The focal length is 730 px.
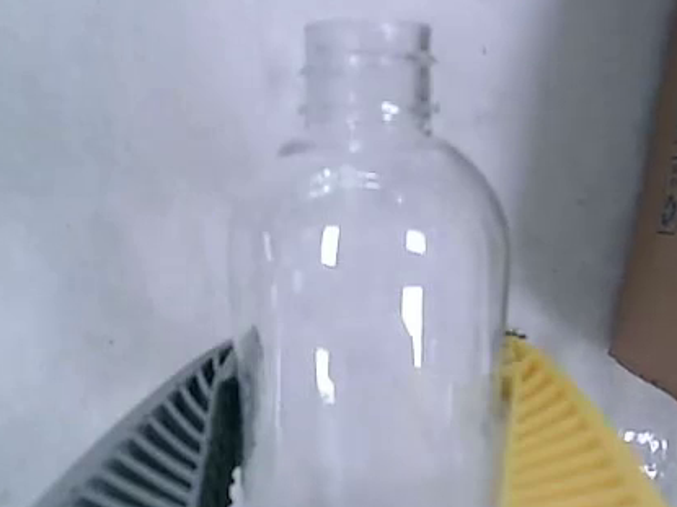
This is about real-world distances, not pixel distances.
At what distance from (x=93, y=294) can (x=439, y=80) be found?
112 millimetres

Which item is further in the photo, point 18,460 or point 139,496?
point 18,460

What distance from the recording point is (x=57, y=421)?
206 millimetres

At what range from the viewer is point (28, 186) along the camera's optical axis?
8.07 inches

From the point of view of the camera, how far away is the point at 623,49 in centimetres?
20.0

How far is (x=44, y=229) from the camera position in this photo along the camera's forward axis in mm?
205

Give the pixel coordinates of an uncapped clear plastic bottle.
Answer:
(374, 214)

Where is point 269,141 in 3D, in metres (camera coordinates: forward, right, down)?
(0.203, -0.019, -0.031)

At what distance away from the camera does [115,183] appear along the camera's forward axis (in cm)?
20.4

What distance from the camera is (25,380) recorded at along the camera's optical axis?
0.677ft

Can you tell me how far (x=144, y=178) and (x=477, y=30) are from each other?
10.0 cm

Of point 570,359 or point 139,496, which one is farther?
point 570,359

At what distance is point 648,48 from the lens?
20.0 cm

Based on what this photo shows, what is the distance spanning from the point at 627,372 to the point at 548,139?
68mm

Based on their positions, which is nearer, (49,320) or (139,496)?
(139,496)

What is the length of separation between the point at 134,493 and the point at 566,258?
14.3 centimetres

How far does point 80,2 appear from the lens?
7.98 inches

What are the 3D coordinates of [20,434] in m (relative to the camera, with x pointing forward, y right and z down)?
(0.207, -0.088, 0.050)
